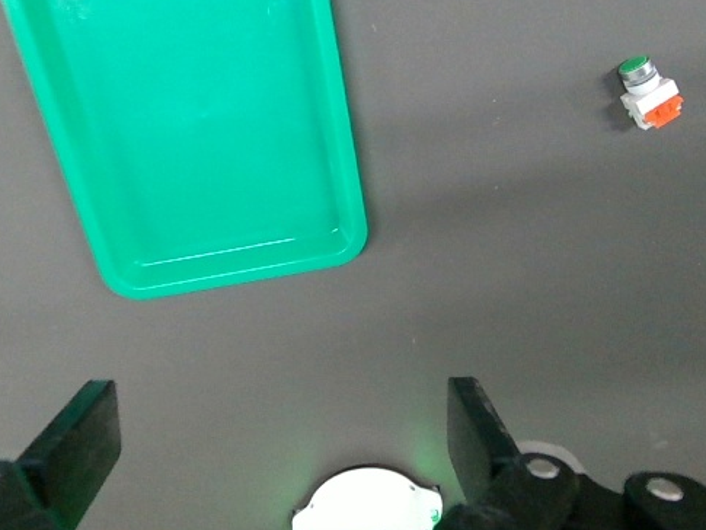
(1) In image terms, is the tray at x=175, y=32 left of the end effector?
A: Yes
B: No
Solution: A: Yes
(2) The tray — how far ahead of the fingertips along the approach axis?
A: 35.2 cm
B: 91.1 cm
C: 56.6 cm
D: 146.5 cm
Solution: A: 35.2 cm
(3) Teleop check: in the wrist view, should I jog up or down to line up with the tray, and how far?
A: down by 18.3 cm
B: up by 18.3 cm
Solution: B: up by 18.3 cm
